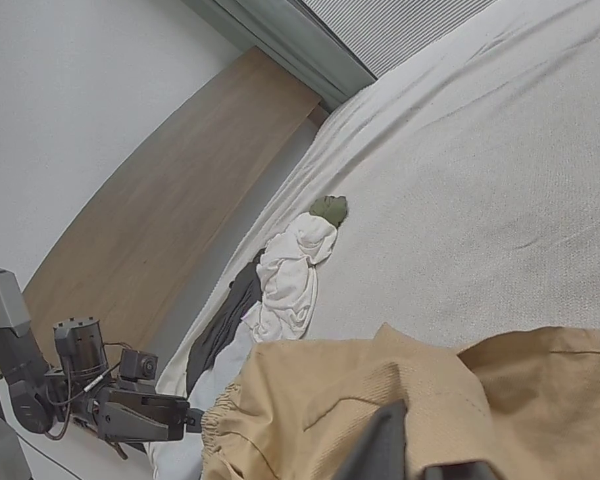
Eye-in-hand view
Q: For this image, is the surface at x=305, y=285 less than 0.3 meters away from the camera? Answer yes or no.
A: No.
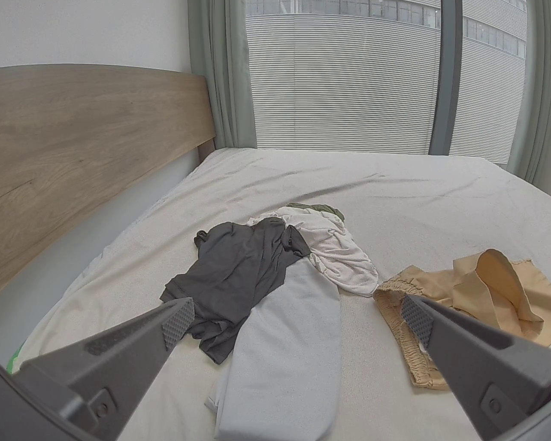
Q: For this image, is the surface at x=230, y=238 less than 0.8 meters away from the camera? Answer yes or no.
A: Yes.
